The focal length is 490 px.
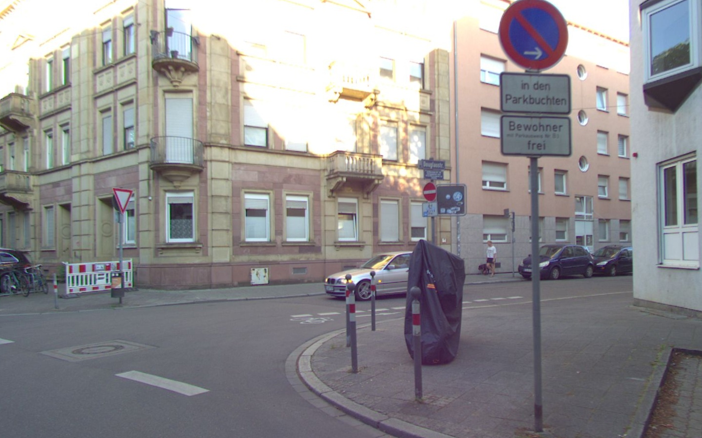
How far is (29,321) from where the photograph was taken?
11.7 meters

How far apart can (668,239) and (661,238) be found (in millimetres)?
142

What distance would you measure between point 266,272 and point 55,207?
11.4 m

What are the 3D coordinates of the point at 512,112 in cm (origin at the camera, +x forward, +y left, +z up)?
(379, -126, 81)

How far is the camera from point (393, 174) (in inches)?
877

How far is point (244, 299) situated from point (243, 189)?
468cm

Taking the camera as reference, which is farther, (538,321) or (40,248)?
(40,248)

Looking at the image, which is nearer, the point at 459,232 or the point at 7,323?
the point at 7,323

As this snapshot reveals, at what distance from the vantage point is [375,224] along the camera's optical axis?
2160 cm

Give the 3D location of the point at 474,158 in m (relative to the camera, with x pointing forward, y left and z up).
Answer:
(24.60, -6.28, 2.99)

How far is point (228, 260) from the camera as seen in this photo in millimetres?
18180

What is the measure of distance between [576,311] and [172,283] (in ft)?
43.6

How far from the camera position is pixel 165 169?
683 inches

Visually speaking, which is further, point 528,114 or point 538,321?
point 538,321

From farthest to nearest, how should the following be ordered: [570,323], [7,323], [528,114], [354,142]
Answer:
[354,142], [7,323], [570,323], [528,114]

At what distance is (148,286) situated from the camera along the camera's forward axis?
17870mm

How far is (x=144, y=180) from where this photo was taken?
18.3 metres

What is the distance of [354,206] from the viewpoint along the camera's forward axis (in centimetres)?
2110

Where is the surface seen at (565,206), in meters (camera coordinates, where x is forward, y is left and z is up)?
(27.97, -12.55, 0.69)

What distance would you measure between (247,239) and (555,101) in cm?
1630

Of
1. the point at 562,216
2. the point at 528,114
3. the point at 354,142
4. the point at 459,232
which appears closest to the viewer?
the point at 528,114

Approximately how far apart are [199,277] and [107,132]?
7697mm

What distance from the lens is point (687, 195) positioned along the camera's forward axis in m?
9.14
